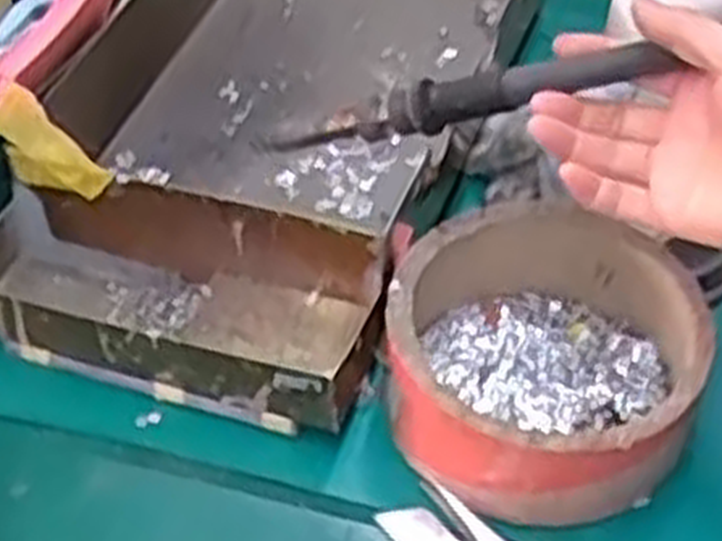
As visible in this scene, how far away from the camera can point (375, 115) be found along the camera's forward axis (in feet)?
1.68

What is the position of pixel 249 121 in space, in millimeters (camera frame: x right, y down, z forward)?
(-53, -71, 602)

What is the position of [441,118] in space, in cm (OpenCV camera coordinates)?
(3.2, -6.1, 49.8)

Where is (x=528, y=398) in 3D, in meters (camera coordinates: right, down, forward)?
(0.067, 0.051, 0.497)

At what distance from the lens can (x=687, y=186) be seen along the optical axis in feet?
1.45

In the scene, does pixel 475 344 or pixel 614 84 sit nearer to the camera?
pixel 614 84

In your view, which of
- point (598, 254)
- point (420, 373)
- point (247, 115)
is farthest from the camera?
point (247, 115)

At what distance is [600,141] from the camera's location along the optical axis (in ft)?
1.54

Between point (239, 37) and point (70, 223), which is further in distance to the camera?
point (239, 37)

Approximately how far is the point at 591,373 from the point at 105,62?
26.1 centimetres

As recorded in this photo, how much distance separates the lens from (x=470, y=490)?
1.529ft

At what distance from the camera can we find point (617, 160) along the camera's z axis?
46.9 cm

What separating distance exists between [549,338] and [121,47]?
24.0 centimetres

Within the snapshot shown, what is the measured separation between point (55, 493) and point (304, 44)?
27.9 centimetres

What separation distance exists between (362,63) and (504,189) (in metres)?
0.11

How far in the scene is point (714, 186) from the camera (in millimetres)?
430

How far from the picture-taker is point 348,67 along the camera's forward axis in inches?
25.21

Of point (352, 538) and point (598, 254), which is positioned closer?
point (352, 538)

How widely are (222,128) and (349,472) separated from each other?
0.20m

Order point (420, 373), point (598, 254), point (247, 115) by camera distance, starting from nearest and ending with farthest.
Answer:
point (420, 373) → point (598, 254) → point (247, 115)

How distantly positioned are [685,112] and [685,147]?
14mm

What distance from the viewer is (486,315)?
0.53 metres

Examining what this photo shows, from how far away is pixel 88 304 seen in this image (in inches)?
20.89
